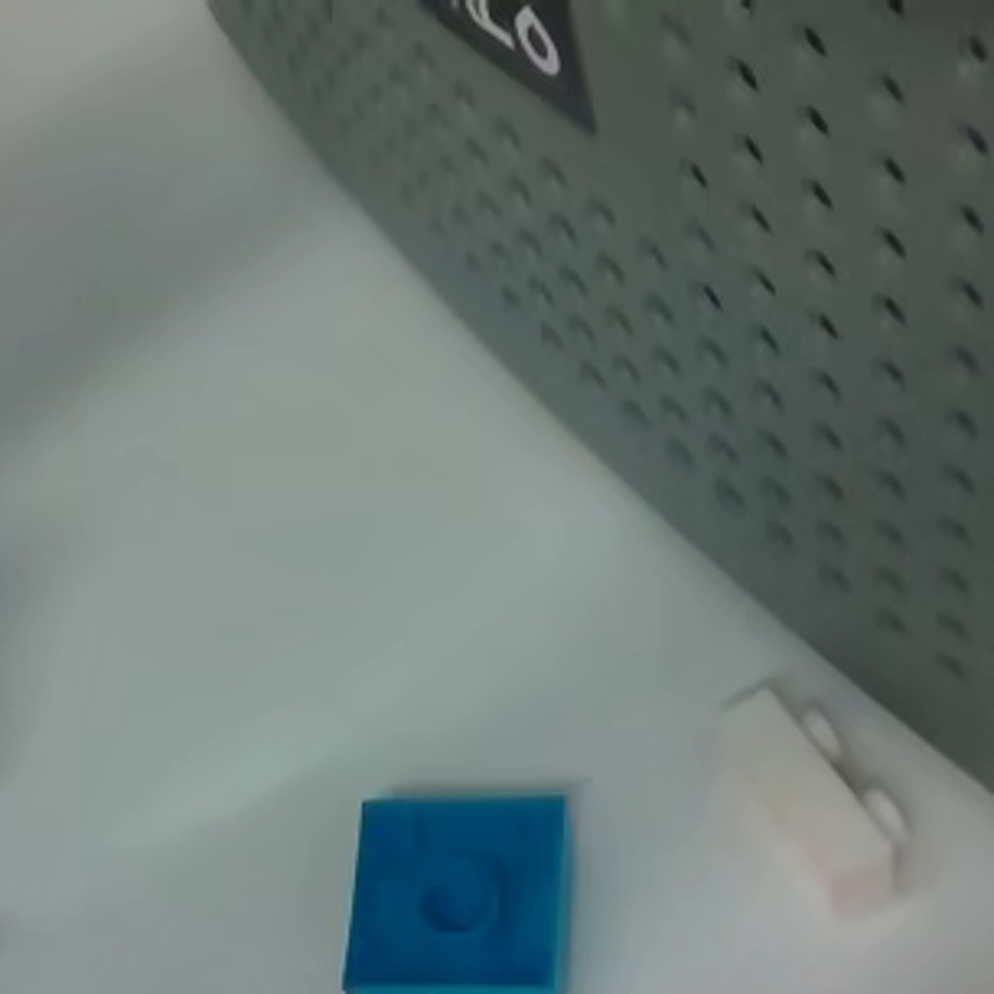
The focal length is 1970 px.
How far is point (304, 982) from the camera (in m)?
0.312
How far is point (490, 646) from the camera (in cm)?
32.8
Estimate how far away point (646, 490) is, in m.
0.313
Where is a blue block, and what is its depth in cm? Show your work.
Location: (464, 881)
Opposite edges: (353, 904), (568, 904)
Span in pixels = 568 - 353 = 215 px
Actual span: about 3.3 cm
Depth = focal length * actual span / span in pixels = 1970 * 3.3 / 215 = 30.2 cm
